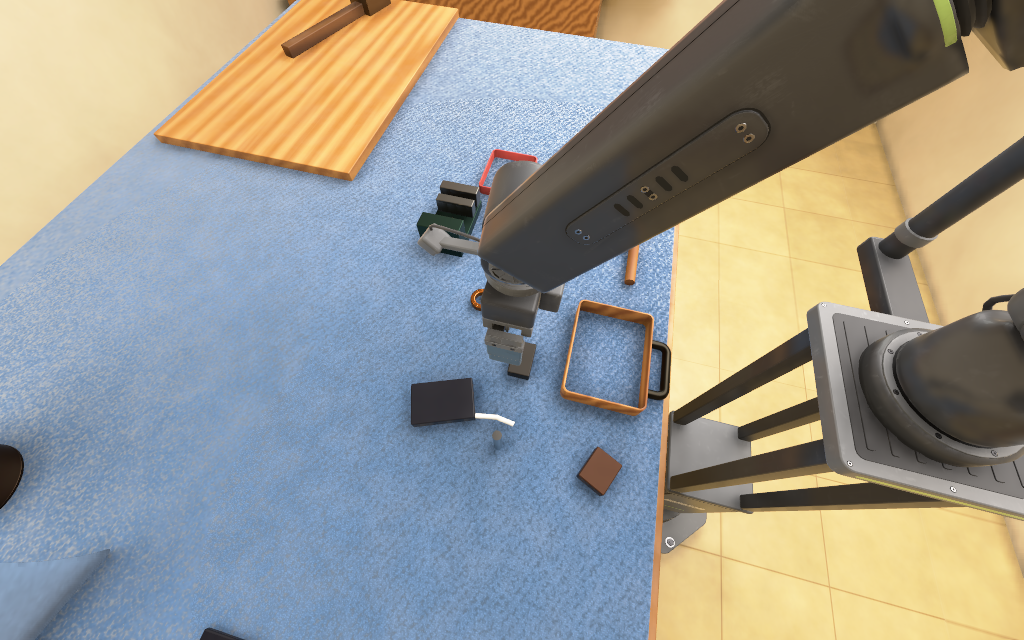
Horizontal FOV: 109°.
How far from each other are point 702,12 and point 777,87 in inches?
93.33

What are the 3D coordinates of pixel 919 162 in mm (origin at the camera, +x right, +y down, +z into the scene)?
(1886, -729, 1722)

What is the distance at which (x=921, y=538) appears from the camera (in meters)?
1.115

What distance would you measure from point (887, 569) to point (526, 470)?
51.71 inches

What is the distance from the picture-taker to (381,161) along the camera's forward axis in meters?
0.793

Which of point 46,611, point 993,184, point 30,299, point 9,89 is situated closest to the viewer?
point 993,184

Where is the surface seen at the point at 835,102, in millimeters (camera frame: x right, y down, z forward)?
(117, -79, 135)

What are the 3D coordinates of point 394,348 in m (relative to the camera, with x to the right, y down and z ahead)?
(-0.187, 0.045, 0.591)

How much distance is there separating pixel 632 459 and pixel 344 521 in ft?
1.280

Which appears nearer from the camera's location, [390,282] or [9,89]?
[390,282]

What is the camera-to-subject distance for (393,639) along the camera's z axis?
1.388 ft

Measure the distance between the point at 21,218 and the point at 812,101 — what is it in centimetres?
222.8

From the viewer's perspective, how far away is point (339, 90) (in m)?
0.871

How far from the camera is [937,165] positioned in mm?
1630

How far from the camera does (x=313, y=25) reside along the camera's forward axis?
95.7cm

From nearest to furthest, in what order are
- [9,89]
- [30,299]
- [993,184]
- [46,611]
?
[993,184]
[46,611]
[30,299]
[9,89]

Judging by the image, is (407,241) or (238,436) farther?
(407,241)

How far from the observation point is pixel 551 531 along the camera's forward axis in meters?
0.476

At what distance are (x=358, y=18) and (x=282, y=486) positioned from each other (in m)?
1.186

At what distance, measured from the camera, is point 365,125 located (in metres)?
0.813

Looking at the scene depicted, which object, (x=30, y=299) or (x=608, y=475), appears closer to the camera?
(x=608, y=475)

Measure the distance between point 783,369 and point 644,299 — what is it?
221mm

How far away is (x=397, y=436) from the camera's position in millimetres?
528
